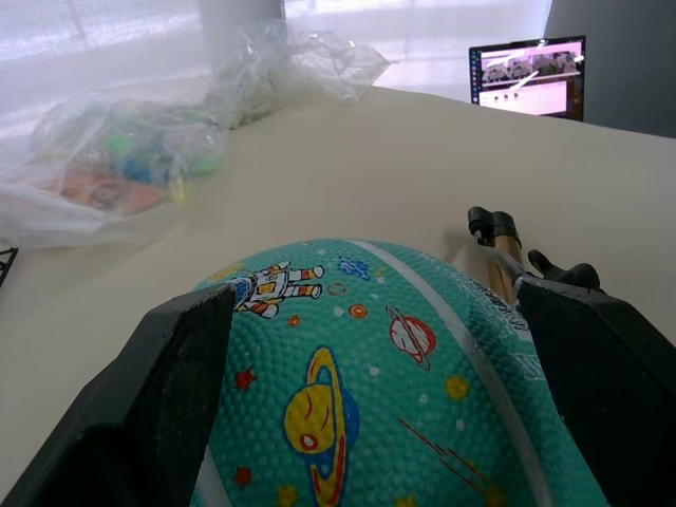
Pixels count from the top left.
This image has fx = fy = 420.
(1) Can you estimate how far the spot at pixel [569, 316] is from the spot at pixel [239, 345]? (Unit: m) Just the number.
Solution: 0.067
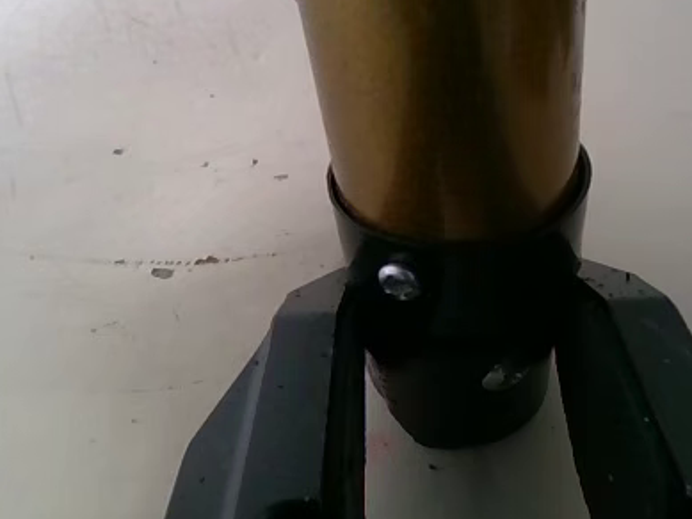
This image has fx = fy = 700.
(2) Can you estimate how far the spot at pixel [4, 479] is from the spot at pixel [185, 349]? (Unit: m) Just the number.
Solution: 0.031
